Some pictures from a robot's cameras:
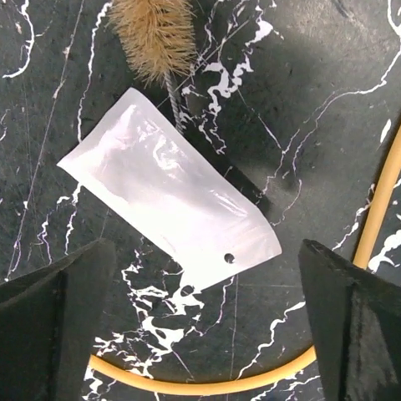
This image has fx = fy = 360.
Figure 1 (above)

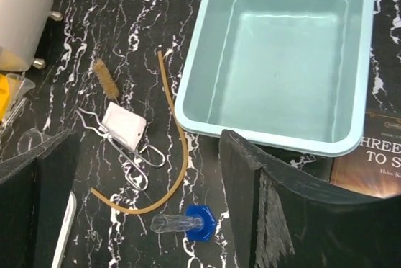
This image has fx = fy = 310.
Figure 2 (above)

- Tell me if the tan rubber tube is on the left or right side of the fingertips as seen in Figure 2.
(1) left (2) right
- 1
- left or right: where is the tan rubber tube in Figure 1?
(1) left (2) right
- 2
